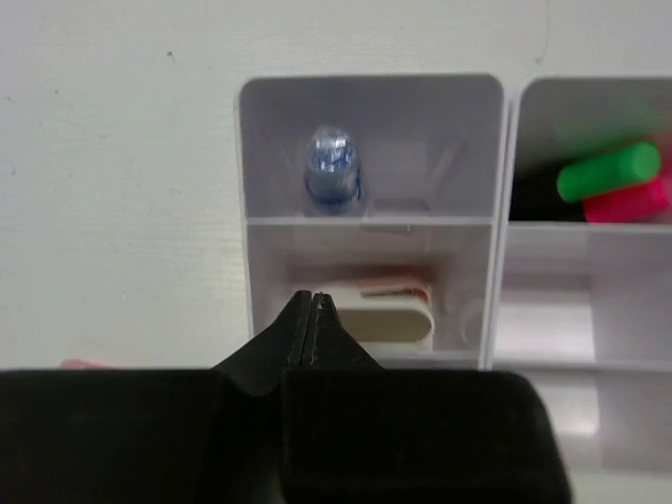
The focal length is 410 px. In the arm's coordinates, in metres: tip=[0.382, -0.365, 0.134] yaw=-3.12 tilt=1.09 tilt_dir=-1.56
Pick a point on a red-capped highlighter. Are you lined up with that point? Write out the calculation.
Red-capped highlighter: pixel (633, 204)
Going straight down, the gripper lands at: (319, 319)
Gap right in the image: about 0.147 m
Gap up in the image: about 0.049 m
Image right, in the arm's axes = (cos(yaw), sin(yaw)) = (cos(-3.12), sin(-3.12)) = (-1.000, -0.022)
Image up, in the arm's axes = (-sin(yaw), cos(yaw)) = (0.022, -1.000)
Move = gap right * image right + gap up * image up = 0.147 * (-1.000, -0.022) + 0.049 * (0.022, -1.000) = (-0.146, -0.052) m
Target = tip + move = (0.382, -0.365) + (-0.146, -0.052) = (0.236, -0.417) m
Distance to move = sqrt((-0.146)^2 + (-0.052)^2) = 0.155 m
Lined up (within 0.02 m)? 0.155 >= 0.02, so no
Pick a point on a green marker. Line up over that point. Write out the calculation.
Green marker: pixel (633, 165)
Going straight down, the gripper lands at: (319, 319)
Gap right in the image: about 0.129 m
Gap up in the image: about 0.056 m
Image right, in the arm's axes = (cos(yaw), sin(yaw)) = (cos(-3.12), sin(-3.12)) = (-1.000, -0.022)
Image up, in the arm's axes = (-sin(yaw), cos(yaw)) = (0.022, -1.000)
Move = gap right * image right + gap up * image up = 0.129 * (-1.000, -0.022) + 0.056 * (0.022, -1.000) = (-0.128, -0.059) m
Target = tip + move = (0.382, -0.365) + (-0.128, -0.059) = (0.254, -0.424) m
Distance to move = sqrt((-0.128)^2 + (-0.059)^2) = 0.141 m
Lined up before the move (within 0.02 m)? 0.141 >= 0.02, so no
